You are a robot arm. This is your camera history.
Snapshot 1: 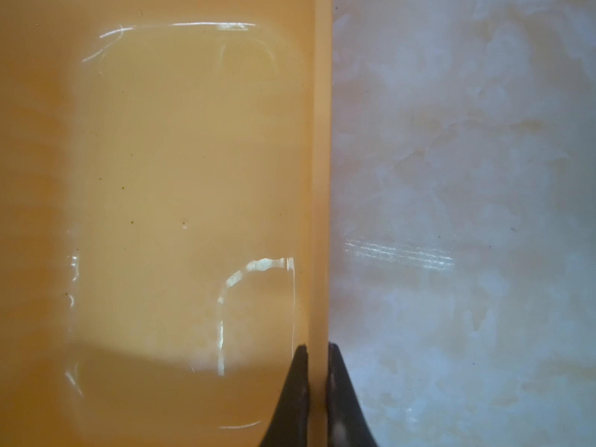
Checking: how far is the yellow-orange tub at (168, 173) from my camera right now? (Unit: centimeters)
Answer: 14.8 centimetres
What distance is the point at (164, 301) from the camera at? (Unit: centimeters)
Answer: 14.9 centimetres
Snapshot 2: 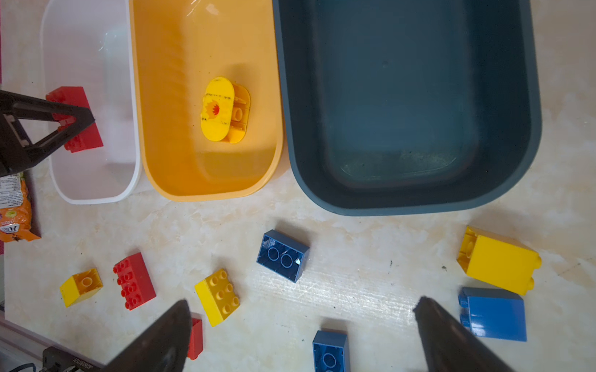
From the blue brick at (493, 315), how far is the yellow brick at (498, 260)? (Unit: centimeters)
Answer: 5.0 centimetres
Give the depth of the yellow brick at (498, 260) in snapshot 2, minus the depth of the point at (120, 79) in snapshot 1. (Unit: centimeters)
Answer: 3.2 centimetres
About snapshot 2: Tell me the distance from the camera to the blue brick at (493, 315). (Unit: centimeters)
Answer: 20.0 centimetres
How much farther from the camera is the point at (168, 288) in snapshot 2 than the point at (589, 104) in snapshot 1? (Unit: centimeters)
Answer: 22.0 centimetres
